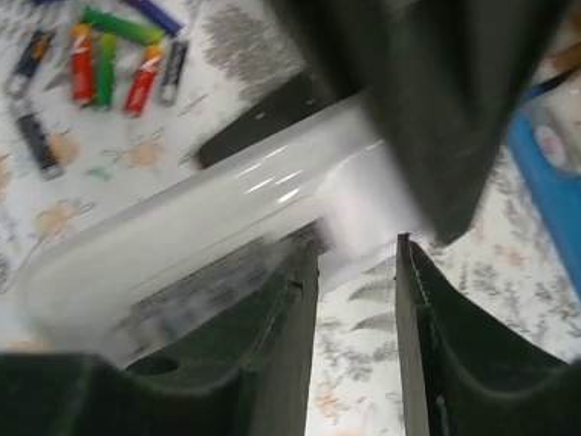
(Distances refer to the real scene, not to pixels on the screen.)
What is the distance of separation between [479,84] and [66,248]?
0.108 m

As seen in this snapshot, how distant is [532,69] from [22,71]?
0.265 metres

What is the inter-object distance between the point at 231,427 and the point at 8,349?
0.274 meters

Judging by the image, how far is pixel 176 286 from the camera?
15.4 centimetres

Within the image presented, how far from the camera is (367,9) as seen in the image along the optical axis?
0.388ft

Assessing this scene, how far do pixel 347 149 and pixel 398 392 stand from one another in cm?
25.7

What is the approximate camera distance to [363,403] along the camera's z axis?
36.5cm

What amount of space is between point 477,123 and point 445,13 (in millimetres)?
33

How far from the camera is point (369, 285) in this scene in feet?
1.252

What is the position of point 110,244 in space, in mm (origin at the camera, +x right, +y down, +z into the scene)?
(-42, 6, 149)

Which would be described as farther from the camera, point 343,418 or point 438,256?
point 438,256

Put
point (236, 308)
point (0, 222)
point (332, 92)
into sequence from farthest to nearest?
1. point (0, 222)
2. point (332, 92)
3. point (236, 308)

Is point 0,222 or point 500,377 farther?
point 0,222

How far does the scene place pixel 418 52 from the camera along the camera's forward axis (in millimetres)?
133

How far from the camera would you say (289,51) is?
0.391 m

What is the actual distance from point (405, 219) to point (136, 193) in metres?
0.205

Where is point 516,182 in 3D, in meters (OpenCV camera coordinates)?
(0.175, -0.027, 0.449)

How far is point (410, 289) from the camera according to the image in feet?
0.368

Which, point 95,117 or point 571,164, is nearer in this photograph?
point 95,117

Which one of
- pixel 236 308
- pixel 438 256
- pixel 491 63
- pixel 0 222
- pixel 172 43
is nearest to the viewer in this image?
pixel 236 308

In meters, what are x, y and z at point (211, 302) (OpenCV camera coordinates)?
(-0.020, 0.021, 0.158)

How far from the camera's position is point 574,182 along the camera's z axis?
45.5 centimetres

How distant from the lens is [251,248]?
6.15 inches
